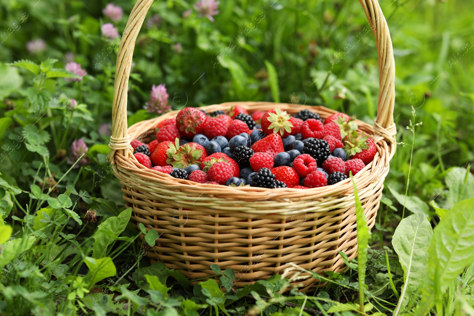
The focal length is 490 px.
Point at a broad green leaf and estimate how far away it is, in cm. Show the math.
Location: (113, 228)
Endpoints: (92, 256), (129, 207)
Apparent size = √((129 - 92)² + (256 - 207)²) = 61 px
Actual size ≈ 5.3 cm
Distance = focal length × actual size / apparent size = 490 × 5.3 / 61 = 42.6 cm
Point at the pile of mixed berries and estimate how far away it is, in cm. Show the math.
Location: (258, 147)
Endpoints: (133, 145), (376, 149)
Apparent size = √((376 - 133)² + (149 - 145)²) = 243 px
Actual size ≈ 22.9 cm
Distance = focal length × actual size / apparent size = 490 × 22.9 / 243 = 46.2 cm
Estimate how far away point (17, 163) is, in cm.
52.5
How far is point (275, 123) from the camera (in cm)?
46.5
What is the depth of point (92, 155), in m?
0.519
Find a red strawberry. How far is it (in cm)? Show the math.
Location: (186, 155)
Endpoints: (166, 160), (206, 152)
Apparent size = √((206 - 166)² + (160 - 152)²) = 41 px
Actual size ≈ 3.7 cm
Distance = focal length × actual size / apparent size = 490 × 3.7 / 41 = 44.2 cm
